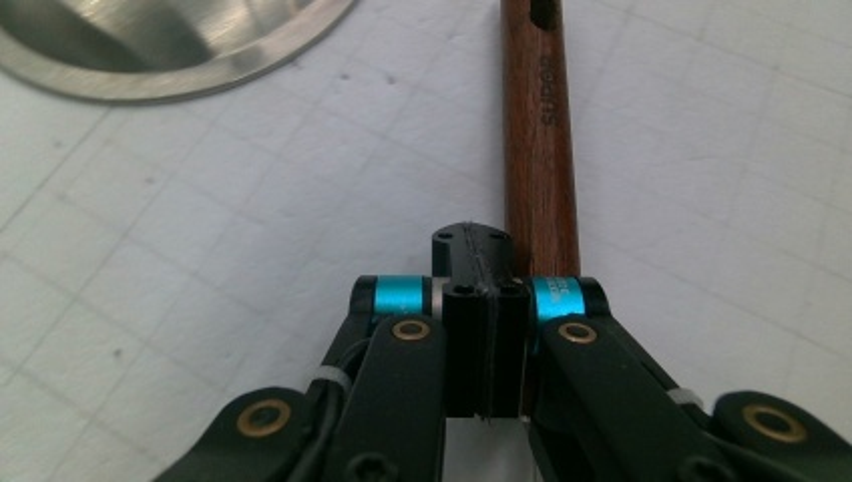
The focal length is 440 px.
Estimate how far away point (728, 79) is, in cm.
13.3
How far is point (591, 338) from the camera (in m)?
0.07
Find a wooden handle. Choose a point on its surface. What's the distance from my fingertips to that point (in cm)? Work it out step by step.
Where the fingertips would meet: at (463, 269), depth ≈ 11.4 cm
Wooden handle: at (537, 121), depth ≈ 9.3 cm
Ahead = object depth − fingertip depth = 9.3 − 11.4 = -2.1 cm
Right of the fingertips ≈ 1.4 cm
Down from the fingertips ≈ -3.3 cm
Total distance = √(ahead² + right² + down²) = √((-2.1)² + 1.4² + (-3.3)²) = 4.2 cm
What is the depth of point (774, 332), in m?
0.11
